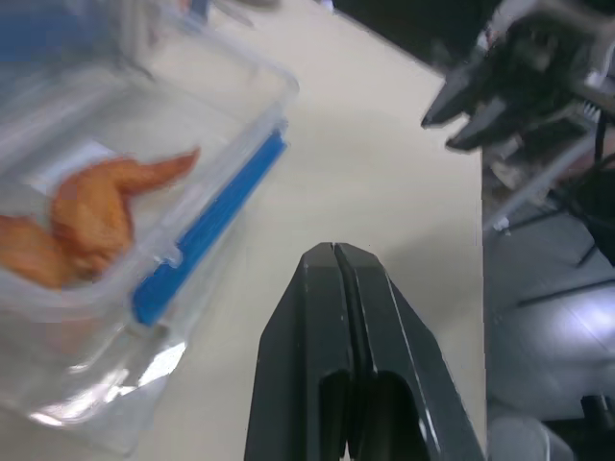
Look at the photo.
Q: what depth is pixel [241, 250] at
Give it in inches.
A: ~7.9 in
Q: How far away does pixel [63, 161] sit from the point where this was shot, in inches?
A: ~7.6 in
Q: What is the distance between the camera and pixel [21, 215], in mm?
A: ~169 mm
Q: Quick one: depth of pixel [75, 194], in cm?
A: ~17.6 cm
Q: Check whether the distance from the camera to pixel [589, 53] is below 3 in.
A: no
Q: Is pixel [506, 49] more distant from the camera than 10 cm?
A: yes
